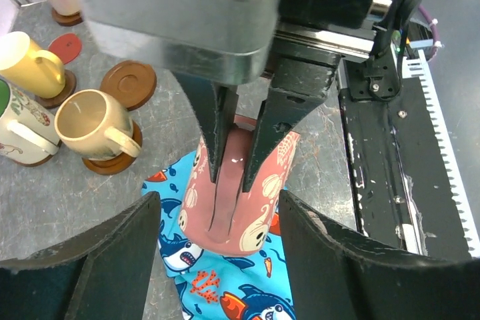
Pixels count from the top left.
The blue fish-print cloth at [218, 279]: nearer than 0.2 meters to the end effector's fingertips? Write 1 for yes and 0 for no.

0

